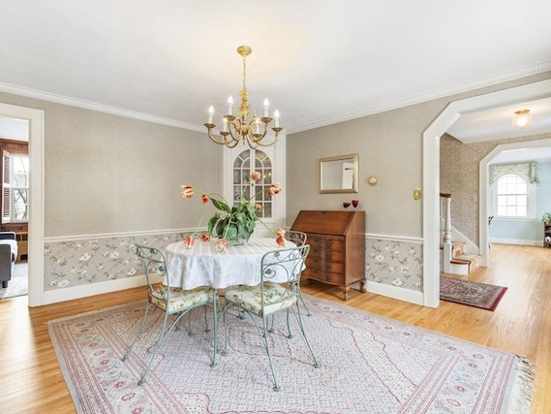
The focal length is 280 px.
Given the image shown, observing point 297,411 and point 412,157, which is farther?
point 412,157

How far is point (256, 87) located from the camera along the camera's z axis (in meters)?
2.97

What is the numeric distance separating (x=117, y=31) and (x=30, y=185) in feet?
7.05

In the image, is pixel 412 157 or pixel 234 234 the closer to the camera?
pixel 234 234

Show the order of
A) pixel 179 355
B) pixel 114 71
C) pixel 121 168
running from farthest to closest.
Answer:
pixel 121 168
pixel 114 71
pixel 179 355

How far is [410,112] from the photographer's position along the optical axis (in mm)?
3359

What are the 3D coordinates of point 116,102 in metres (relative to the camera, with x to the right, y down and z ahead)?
(-1.94, -1.27, 3.33)

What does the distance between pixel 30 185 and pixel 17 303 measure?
4.50 ft

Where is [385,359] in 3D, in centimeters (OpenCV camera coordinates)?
(82, 114, 213)

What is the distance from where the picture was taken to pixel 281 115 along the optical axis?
391 cm

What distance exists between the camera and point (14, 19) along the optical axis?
5.92ft

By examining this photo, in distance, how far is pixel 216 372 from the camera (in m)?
1.91

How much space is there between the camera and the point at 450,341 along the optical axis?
2.41 meters

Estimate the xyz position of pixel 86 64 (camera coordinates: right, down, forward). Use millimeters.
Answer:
(-1668, -1256, 2403)

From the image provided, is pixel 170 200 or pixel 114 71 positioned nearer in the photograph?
pixel 114 71

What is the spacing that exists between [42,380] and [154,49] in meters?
2.49

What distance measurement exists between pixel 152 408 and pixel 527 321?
344cm

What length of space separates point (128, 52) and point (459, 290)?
4639mm

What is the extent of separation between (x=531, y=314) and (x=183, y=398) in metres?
3.52

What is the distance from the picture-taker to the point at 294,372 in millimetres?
1927

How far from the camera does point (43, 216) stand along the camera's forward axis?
3067 millimetres

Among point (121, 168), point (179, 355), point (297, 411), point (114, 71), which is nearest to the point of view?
point (297, 411)

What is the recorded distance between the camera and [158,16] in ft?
5.93
